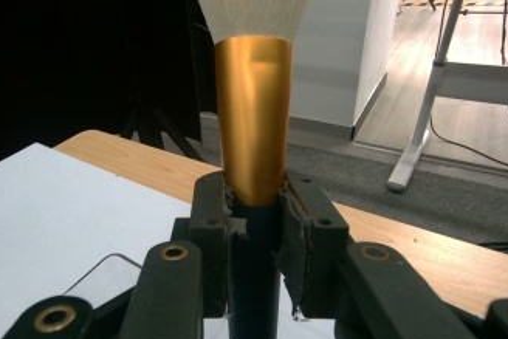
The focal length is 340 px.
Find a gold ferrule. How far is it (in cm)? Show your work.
Pixel: (251, 58)
Edge pixels: (253, 36), (253, 205)
Span in the image = 205 - 36 = 169 px
Physical span ≈ 4.2 cm
Distance from the camera = focal length × physical span / span in the image = 340 × 4.2 / 169 = 8.4 cm
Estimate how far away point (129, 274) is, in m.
0.314
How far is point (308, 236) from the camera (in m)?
0.073
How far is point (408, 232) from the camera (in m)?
0.346
